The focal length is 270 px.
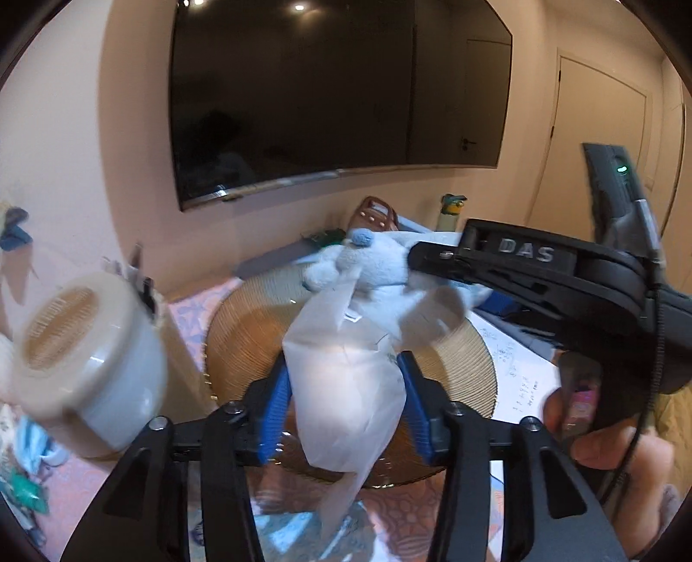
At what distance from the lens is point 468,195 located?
96.6 centimetres

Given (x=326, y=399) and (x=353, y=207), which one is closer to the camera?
(x=326, y=399)

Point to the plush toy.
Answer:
(372, 264)

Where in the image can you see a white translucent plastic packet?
(346, 389)

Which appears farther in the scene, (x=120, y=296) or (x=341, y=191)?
(x=341, y=191)

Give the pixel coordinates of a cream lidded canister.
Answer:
(82,363)

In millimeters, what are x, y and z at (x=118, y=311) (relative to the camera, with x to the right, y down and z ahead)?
(-72, 8, 63)

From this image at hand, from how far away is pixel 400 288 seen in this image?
0.571 feet

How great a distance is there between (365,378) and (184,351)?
0.566 feet

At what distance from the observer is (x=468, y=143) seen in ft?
1.832

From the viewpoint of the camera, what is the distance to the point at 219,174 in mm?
244

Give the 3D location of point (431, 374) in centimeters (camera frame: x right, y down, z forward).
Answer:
(10.1, 9.9, 28.3)

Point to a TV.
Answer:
[337,95]

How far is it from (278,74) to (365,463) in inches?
13.54

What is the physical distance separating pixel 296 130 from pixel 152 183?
0.208 meters

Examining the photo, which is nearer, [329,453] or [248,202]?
[329,453]

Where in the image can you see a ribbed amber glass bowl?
(242,346)

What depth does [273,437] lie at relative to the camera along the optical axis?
0.256 feet

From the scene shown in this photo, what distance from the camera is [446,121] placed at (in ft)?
1.500

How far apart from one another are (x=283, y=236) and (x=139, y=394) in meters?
0.445

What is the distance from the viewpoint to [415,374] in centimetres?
10.2

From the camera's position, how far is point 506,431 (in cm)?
6.6
